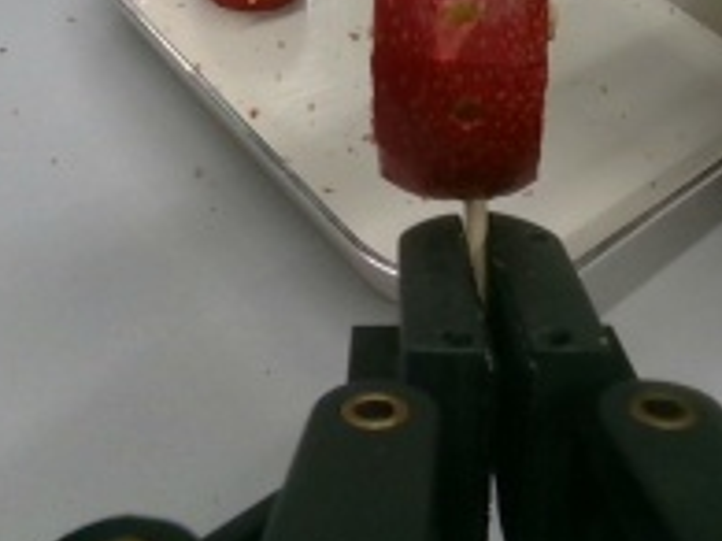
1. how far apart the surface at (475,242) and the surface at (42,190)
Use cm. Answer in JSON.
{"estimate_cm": 11.2}
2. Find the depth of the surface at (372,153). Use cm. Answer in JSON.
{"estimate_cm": 17.9}
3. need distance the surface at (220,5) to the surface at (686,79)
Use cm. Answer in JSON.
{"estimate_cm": 12.4}
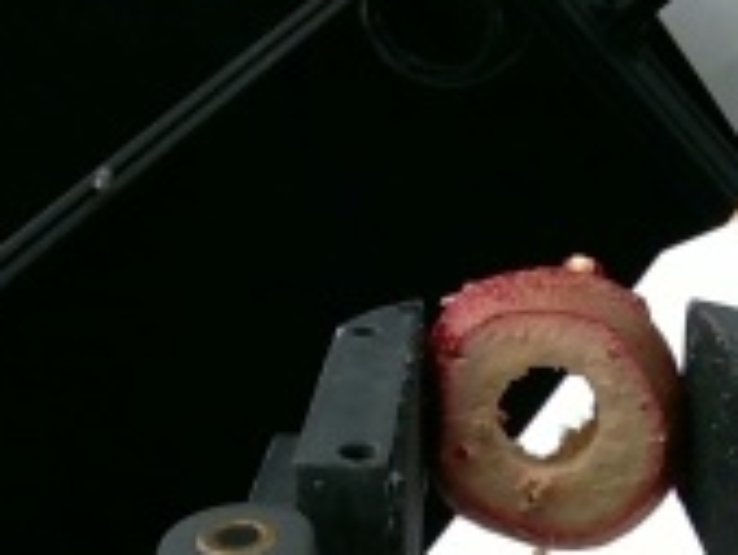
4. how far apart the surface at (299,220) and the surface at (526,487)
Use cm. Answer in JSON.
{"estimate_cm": 124.7}
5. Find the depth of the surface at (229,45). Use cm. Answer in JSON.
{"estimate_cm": 134.8}
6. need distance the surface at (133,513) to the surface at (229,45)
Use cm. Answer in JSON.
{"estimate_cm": 63.5}
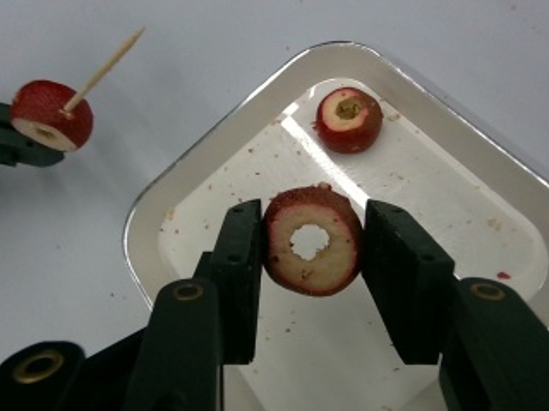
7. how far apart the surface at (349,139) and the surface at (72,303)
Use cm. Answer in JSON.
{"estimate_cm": 16.6}
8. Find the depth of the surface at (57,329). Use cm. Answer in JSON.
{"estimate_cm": 19.7}
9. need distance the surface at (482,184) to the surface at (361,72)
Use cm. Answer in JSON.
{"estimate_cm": 7.5}
